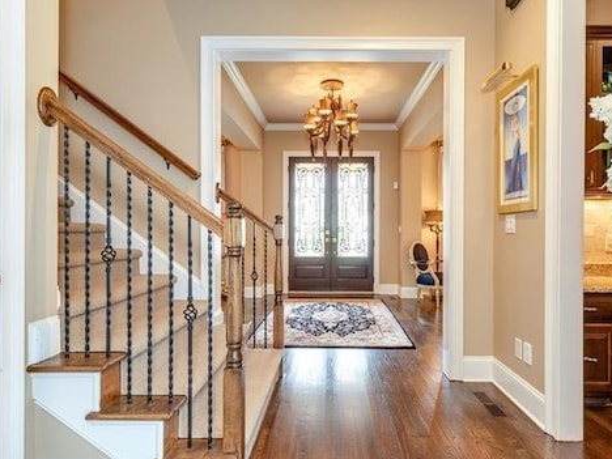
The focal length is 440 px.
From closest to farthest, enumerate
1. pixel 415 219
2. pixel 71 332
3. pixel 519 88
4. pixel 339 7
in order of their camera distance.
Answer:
pixel 71 332 → pixel 519 88 → pixel 339 7 → pixel 415 219

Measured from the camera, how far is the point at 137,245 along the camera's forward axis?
3.56 metres

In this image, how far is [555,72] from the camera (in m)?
2.33

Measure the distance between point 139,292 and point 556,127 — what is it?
106 inches

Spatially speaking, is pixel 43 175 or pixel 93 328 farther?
pixel 93 328

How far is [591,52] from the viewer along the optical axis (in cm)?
288

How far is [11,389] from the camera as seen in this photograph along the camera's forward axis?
179cm

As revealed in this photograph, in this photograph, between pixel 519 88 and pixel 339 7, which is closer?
pixel 519 88

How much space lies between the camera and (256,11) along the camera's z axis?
3.44 meters

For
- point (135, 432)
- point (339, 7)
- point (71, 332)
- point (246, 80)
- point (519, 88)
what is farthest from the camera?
point (246, 80)

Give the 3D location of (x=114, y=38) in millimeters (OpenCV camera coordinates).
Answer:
(-1448, -1458, 3565)

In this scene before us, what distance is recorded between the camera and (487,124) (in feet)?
10.7

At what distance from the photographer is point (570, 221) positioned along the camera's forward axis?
90.0 inches

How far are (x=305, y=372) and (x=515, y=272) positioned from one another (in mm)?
1781

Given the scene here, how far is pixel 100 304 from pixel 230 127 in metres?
4.08

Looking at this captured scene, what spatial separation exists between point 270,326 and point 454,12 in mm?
3662

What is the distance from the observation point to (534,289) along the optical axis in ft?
8.43

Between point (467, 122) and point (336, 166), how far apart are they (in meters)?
4.78

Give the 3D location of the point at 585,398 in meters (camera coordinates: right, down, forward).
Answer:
(1.84, 1.11, 2.73)

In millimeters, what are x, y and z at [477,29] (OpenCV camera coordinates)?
(1318, -1529, 3287)

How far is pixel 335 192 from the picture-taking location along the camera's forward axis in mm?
8065

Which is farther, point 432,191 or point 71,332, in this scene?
point 432,191

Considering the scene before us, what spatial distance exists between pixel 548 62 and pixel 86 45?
329 cm
